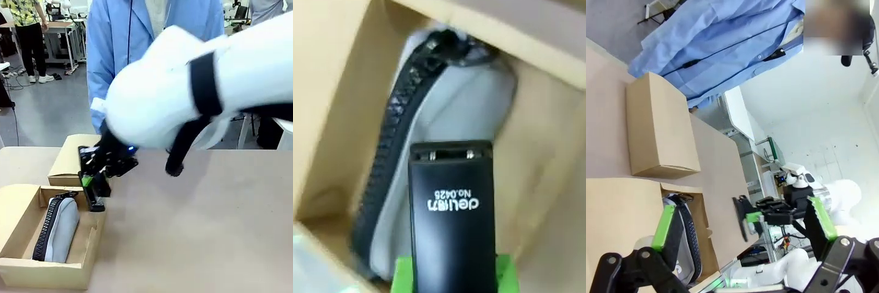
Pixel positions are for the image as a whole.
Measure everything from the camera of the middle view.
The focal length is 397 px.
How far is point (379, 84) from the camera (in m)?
0.351
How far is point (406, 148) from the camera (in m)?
0.275
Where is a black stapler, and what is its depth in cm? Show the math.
Pixel: (452, 220)
Endpoints: (414, 283), (496, 281)
Size in pixels = √((496 − 414)² + (283 − 281)²) = 82 px
True size ≈ 2.6 cm
Distance = focal length × true size / size in pixels = 397 × 2.6 / 82 = 12.6 cm
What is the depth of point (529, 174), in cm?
32.6
